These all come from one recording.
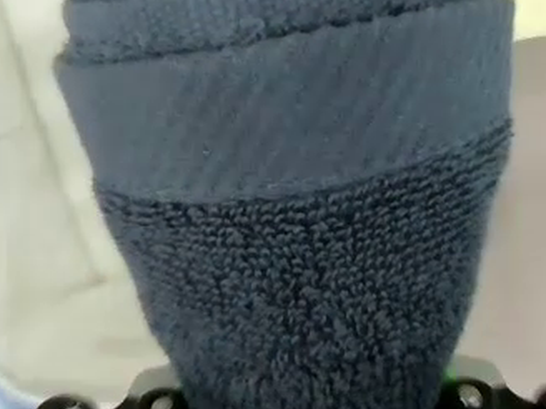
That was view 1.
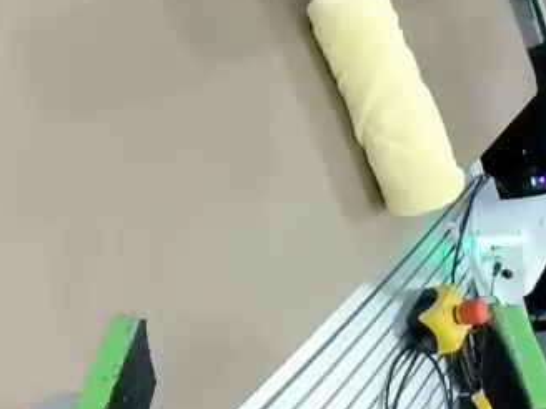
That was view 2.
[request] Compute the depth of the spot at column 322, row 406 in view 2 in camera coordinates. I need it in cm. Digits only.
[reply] 67.0
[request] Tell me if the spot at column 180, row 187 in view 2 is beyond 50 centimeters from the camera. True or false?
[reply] False
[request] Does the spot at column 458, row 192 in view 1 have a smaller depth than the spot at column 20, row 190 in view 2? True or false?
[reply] True
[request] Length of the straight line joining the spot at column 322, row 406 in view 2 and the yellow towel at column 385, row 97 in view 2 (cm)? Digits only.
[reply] 36.5
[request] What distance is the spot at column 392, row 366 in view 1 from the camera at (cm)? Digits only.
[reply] 9.1
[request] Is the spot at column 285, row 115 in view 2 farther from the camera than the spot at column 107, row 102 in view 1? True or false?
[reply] True
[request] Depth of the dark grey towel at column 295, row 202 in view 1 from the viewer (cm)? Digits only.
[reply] 7.5
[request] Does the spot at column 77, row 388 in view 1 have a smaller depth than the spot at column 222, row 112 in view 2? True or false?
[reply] True
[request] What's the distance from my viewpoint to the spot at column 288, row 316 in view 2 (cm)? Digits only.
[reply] 45.6
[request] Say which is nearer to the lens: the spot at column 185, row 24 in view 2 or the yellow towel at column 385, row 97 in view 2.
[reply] spot at column 185, row 24 in view 2
